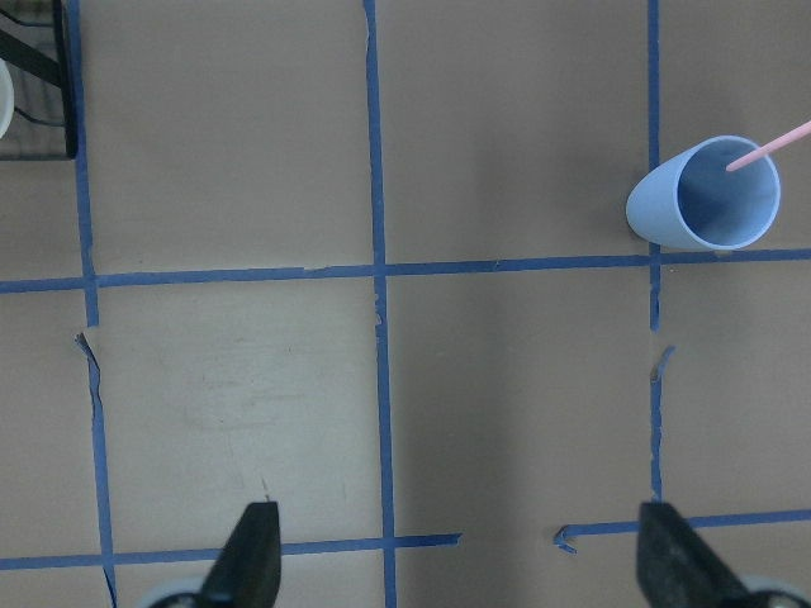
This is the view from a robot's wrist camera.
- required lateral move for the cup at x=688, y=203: right
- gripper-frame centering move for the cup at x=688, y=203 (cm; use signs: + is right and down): [22.5, -10.6]
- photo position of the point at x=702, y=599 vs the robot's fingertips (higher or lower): lower
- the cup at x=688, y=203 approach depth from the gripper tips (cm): 36.0
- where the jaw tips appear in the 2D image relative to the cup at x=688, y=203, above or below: below
